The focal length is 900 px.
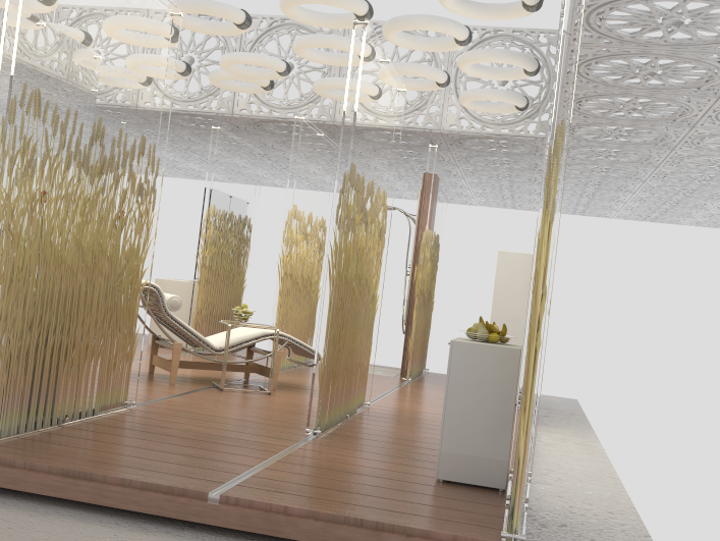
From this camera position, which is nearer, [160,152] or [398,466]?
[398,466]

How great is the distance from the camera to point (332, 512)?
12.2 ft

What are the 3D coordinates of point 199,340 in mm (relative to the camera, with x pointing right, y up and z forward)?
(-1326, -579, 7407)

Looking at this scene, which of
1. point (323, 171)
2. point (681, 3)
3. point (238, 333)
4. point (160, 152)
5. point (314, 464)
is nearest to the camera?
point (314, 464)

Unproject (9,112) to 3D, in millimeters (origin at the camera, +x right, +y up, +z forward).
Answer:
(-1611, 726, 4113)

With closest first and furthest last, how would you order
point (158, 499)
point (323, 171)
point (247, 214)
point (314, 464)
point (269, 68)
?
point (158, 499)
point (314, 464)
point (269, 68)
point (323, 171)
point (247, 214)

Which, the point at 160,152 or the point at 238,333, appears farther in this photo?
the point at 238,333

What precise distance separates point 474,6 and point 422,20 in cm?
56

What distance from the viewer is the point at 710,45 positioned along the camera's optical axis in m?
5.99

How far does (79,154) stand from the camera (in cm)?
478

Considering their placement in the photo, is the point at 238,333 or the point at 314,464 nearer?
the point at 314,464

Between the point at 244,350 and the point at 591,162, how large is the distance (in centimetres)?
488

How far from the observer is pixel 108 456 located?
4.28m

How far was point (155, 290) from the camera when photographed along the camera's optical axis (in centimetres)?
721

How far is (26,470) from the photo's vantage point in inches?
156

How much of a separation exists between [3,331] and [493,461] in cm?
248

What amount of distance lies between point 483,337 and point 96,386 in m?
2.27

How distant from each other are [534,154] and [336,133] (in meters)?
2.40

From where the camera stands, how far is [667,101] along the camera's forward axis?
7.60m

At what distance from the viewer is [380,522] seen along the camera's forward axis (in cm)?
369

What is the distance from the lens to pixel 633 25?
577 cm

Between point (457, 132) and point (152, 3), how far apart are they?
5.23m

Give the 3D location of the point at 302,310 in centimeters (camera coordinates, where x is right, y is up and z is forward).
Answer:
(-63, -44, 992)
